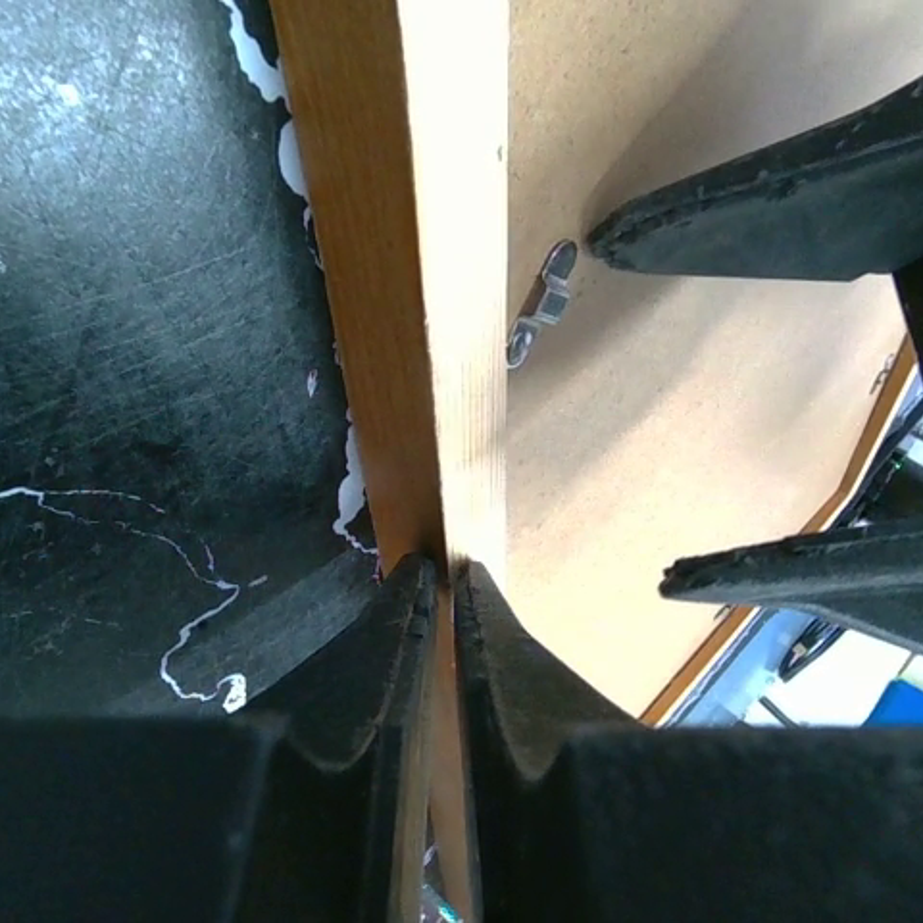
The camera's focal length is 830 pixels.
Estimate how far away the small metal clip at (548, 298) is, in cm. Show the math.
Actual size ≈ 2.3 cm
Edge pixels: (514, 369), (575, 244)
Size in pixels = √((575 − 514)² + (369 − 244)²) = 139 px
Depth = focal length × actual size / size in pixels = 830 × 2.3 / 139 = 13.7 cm
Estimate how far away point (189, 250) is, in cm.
9.4
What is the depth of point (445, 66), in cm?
8.4
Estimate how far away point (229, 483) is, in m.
0.120
